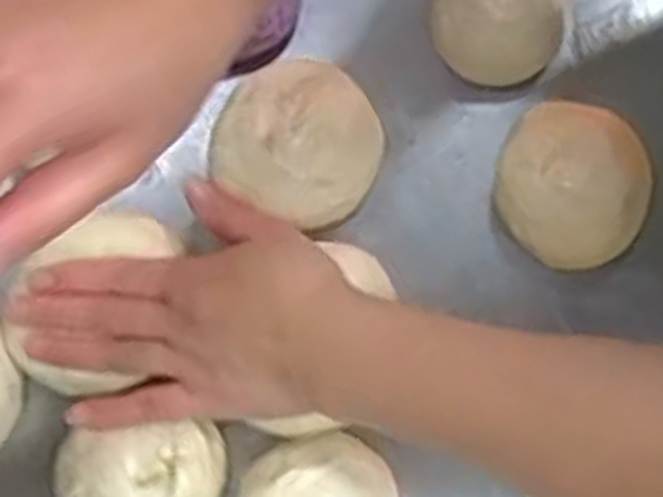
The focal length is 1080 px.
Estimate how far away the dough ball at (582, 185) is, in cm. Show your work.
Opposite edges: (572, 101), (572, 271)
Actual span ~ 8.5 cm
Span in pixels = 271 - 101 = 170 px
Distance from the camera = focal length * actual span / span in pixels = 1080 * 8.5 / 170 = 54.0 cm
